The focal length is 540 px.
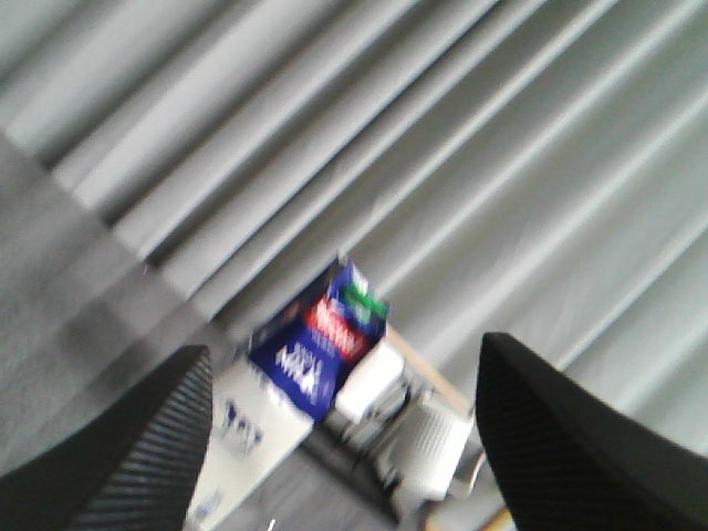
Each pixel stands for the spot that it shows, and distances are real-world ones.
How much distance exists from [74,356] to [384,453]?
48.9 centimetres

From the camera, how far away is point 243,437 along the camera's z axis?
358 millimetres

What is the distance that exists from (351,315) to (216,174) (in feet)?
1.434

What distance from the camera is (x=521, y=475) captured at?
93mm

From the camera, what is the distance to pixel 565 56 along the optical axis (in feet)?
2.711

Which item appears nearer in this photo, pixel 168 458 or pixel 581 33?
pixel 168 458

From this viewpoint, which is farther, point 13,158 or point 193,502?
point 13,158

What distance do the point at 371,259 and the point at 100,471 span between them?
0.738 metres

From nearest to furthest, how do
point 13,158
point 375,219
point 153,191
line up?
point 13,158, point 153,191, point 375,219

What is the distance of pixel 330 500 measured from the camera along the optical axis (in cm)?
59.9

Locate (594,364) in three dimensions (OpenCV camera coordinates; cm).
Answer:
(37.6, 19.4, 85.6)

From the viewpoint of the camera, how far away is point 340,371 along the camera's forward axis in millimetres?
373

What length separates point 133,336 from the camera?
532 millimetres

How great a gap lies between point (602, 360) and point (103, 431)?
896 millimetres

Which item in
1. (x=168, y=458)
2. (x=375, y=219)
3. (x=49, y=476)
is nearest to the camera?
(x=49, y=476)

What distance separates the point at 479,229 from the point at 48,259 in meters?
0.586

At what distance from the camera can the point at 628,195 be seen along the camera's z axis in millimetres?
872

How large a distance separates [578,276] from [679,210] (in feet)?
0.610

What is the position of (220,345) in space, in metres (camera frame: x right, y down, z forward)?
(-0.177, 0.138, 0.718)

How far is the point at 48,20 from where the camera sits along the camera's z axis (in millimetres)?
710

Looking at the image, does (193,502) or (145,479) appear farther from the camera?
(193,502)

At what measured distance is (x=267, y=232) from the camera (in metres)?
0.767

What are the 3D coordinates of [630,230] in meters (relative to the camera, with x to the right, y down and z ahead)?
(0.426, -0.016, 0.846)
